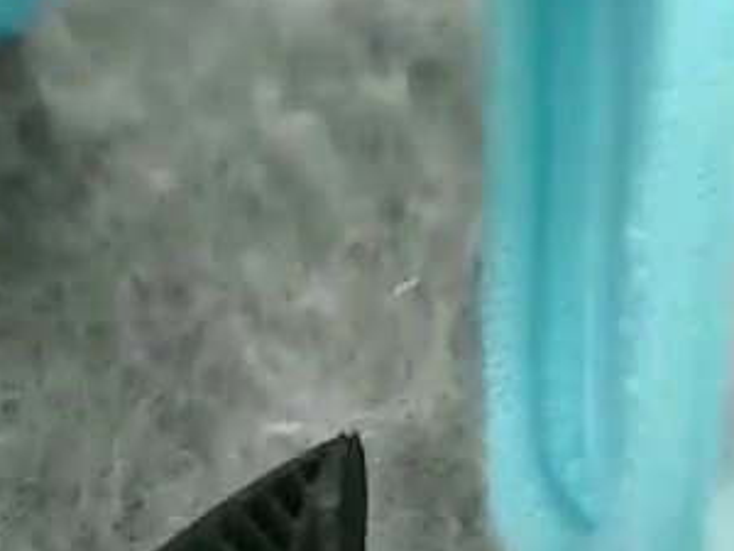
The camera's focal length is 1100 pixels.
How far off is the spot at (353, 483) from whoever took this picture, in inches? It's 4.9in away.
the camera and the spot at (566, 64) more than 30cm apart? no
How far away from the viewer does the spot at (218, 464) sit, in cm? 15.5cm.
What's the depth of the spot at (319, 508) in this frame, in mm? About 116mm.
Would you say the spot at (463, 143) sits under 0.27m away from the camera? yes
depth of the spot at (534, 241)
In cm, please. I'd say 16.2cm.
